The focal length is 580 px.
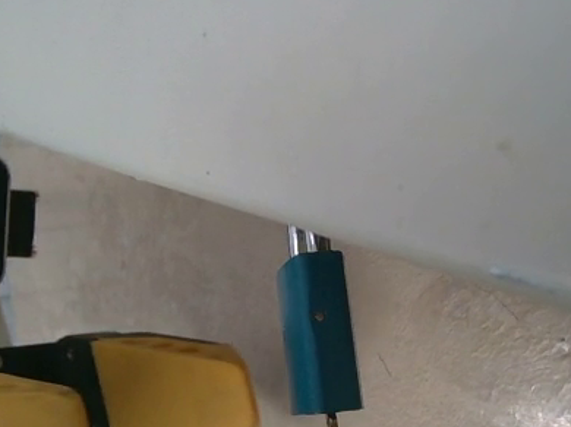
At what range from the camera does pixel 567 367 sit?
0.114 meters

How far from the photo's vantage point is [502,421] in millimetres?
127

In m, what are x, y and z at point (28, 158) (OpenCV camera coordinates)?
(-0.208, -0.043, 0.496)

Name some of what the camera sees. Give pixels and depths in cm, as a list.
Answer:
- padlock (319, 329): 8.4 cm

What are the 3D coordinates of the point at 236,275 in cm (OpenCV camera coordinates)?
(-1.9, 2.4, 22.6)

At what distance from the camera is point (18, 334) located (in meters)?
0.618

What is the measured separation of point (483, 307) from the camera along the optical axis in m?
0.130

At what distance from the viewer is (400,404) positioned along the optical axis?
0.155 meters

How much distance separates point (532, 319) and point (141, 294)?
233mm

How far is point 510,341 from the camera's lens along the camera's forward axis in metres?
0.125

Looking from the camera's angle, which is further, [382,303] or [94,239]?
[94,239]

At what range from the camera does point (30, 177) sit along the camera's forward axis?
19.71 inches

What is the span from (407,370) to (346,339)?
0.246 ft

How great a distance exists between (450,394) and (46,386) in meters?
0.093

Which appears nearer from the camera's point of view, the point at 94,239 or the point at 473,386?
the point at 473,386

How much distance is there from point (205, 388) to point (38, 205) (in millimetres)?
378

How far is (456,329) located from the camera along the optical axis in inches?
5.43

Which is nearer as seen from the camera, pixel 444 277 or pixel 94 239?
pixel 444 277
